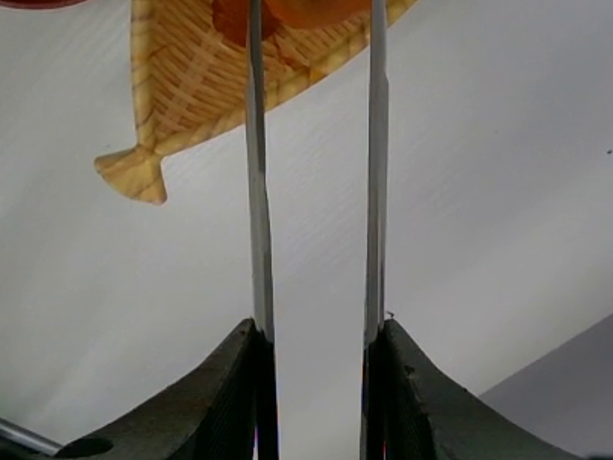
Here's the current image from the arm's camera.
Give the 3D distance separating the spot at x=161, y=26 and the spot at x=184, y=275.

15.5 centimeters

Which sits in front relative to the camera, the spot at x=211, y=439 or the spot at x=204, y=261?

the spot at x=211, y=439

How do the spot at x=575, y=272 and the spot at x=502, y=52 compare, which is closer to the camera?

the spot at x=502, y=52

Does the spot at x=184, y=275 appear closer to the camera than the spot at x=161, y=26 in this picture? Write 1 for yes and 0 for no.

0

